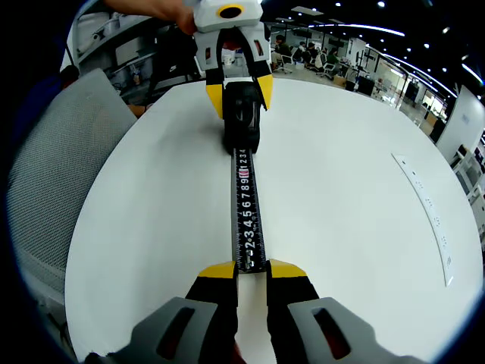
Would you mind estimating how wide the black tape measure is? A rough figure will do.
2 centimetres.
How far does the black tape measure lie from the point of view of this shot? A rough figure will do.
13 centimetres.
